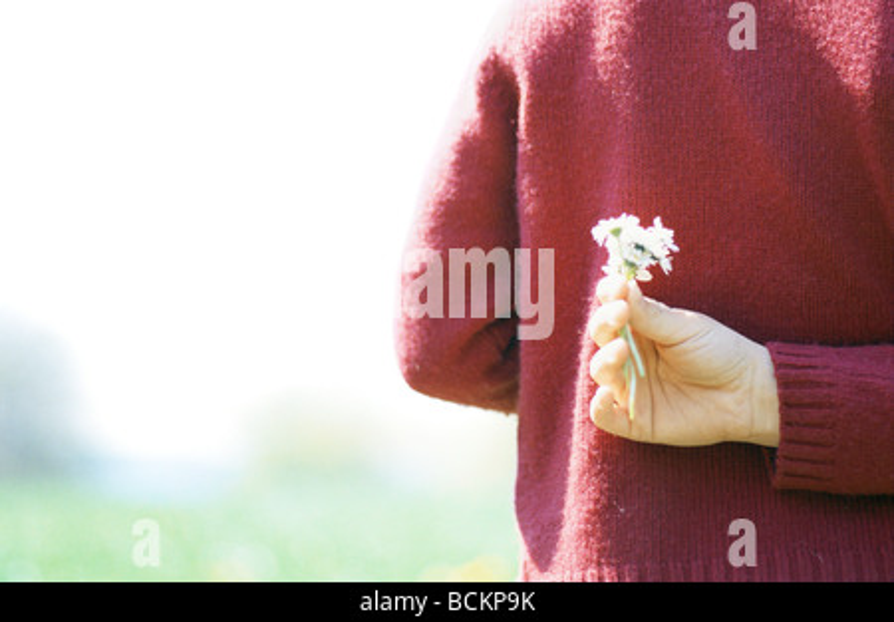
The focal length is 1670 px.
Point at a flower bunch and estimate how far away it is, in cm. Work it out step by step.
Location: (634, 267)
Edge pixels: (632, 418), (634, 217)
Span in pixels = √((634 − 632)² + (418 − 217)²) = 201 px
Actual span ≈ 14.9 cm
Depth = focal length × actual span ÷ span in pixels = 1670 × 14.9 ÷ 201 = 123.8 cm
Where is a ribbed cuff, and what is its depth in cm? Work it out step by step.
Location: (805, 418)
Edge pixels: (801, 346), (807, 489)
Span in pixels = √((807 − 801)² + (489 − 346)²) = 143 px
Actual span ≈ 10.7 cm
Depth = focal length × actual span ÷ span in pixels = 1670 × 10.7 ÷ 143 = 125.0 cm
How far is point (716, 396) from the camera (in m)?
1.263
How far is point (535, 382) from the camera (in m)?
1.376
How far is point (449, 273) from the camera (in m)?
1.408
